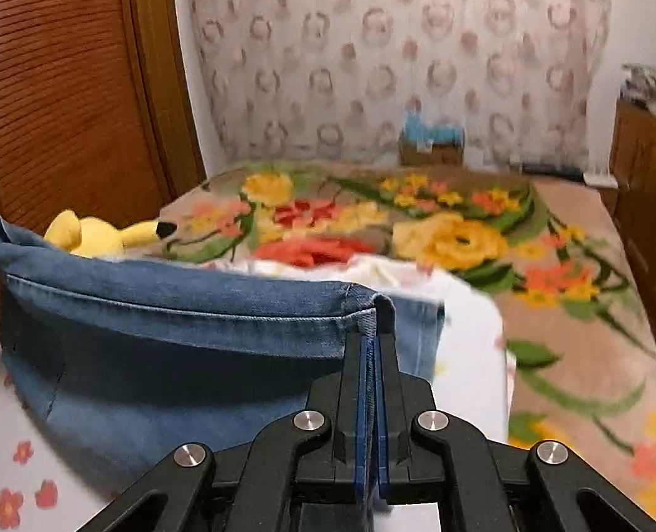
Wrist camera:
What's the z-distance of point (325, 188) from the camera? In metres, please. Round it.
roughly 1.4 metres
Camera distance of point (457, 143)? In metres, please. Round it.
roughly 1.7 metres
Determine whether point (129, 125) is positioned farther from the camera than point (176, 41). Return a boolean.
false
What is the distance between the camera and point (496, 284)? In metres, please. Round it.
roughly 0.8 metres
Give the depth of point (601, 138) relative to the camera. In metres, please. Round it.
roughly 1.6 metres
Point (257, 8) is less than 1 metre from camera, true? Return a boolean.
false
Using depth, how far is point (325, 188) from point (129, 125)? In metres, please. Round it.
roughly 0.7 metres
Point (601, 138) is how far from point (496, 284)? In metres, please. Round it.
roughly 1.5 metres
